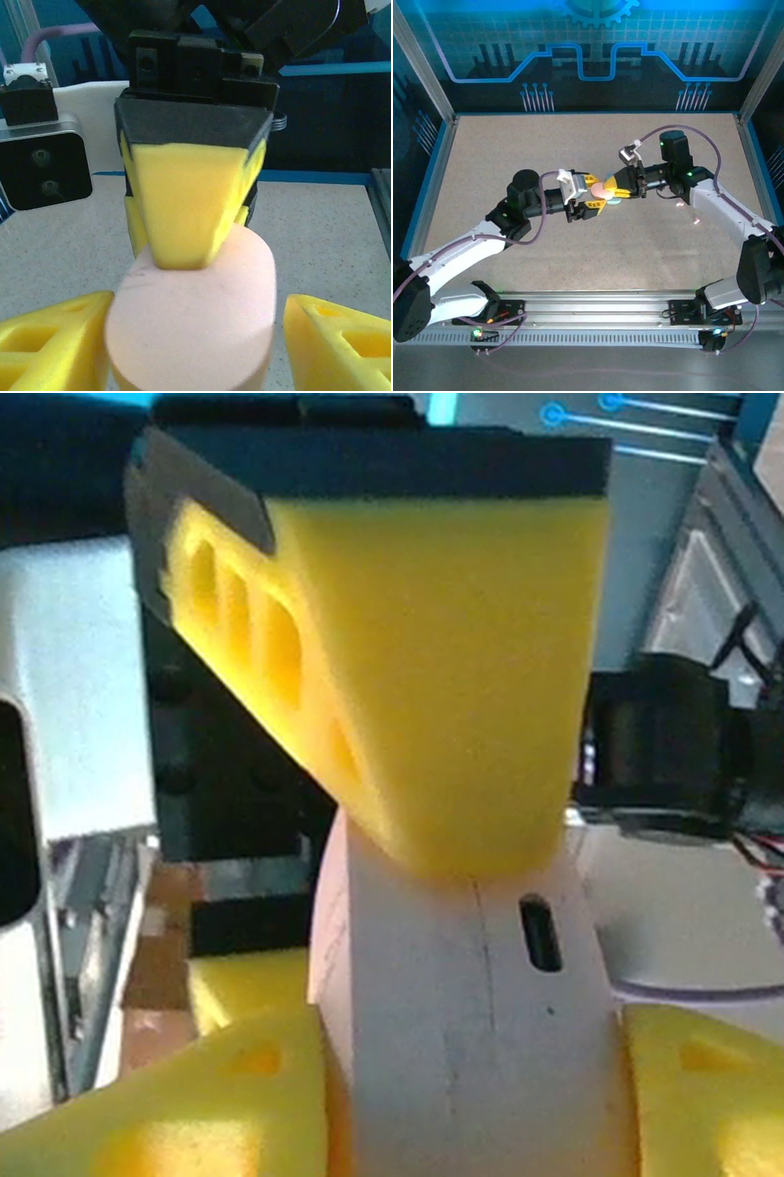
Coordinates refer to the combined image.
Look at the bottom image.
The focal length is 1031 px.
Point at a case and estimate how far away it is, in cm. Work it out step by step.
Position in the image: (468, 957)
Edges: (336, 1060), (620, 1060)
Apparent size = 620 - 336 = 284 px
True size: about 2.3 cm
Distance from the camera = focal length * true size / apparent size = 1031 * 2.3 / 284 = 8.3 cm
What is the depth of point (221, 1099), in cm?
7.2
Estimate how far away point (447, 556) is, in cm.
8.9
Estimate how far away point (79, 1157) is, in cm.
6.8
